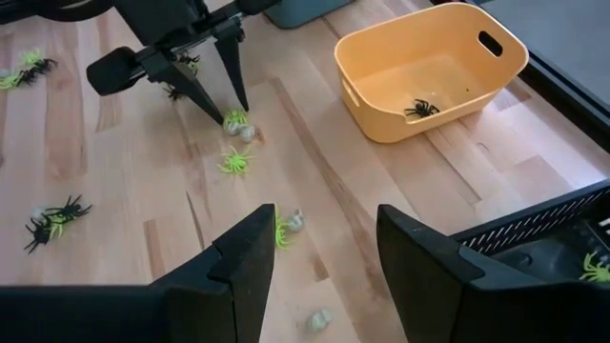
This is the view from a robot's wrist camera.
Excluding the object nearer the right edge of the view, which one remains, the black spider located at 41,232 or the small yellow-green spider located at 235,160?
the black spider
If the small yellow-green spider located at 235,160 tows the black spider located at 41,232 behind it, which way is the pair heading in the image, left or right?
right
